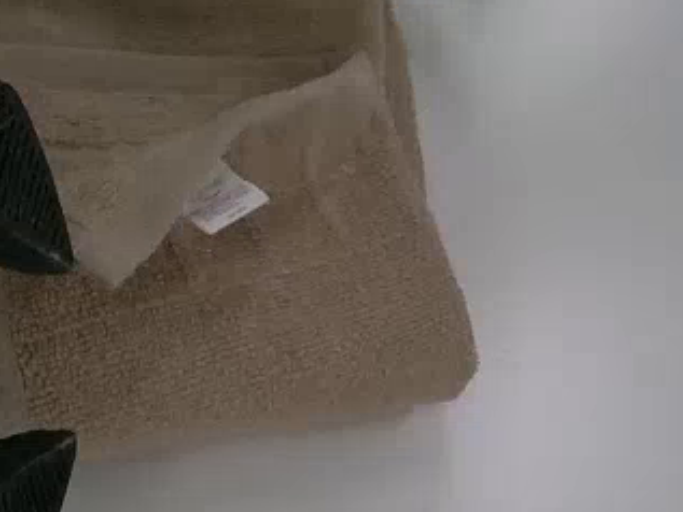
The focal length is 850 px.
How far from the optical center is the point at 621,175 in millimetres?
475

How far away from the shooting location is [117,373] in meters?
0.26

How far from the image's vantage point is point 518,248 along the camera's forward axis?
40.1 cm

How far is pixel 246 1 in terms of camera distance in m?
0.33

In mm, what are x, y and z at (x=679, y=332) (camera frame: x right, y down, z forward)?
(176, 40, 434)

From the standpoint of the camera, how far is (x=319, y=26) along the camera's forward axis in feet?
1.12

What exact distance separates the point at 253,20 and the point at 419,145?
0.08m

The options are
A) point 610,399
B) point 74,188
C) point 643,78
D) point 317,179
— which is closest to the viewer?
point 74,188

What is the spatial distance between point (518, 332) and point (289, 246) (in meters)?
0.12

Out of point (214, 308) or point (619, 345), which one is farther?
point (619, 345)

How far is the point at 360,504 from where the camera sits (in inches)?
11.61

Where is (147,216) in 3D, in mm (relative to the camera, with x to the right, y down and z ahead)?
(-59, -12, 264)

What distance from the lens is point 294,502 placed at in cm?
28.3

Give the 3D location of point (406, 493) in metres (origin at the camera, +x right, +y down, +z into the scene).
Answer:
(0.024, 0.088, 0.306)

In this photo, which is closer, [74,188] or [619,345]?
[74,188]

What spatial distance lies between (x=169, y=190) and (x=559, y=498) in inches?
7.88

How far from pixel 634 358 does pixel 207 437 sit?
227mm

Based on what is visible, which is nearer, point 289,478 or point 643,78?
point 289,478

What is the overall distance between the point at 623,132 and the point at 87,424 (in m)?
0.36

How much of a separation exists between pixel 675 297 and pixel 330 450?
23.7cm

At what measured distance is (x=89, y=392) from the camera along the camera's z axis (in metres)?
0.26

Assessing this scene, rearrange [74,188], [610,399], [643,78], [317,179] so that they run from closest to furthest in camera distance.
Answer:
[74,188]
[317,179]
[610,399]
[643,78]

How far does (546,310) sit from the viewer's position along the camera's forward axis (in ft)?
1.28
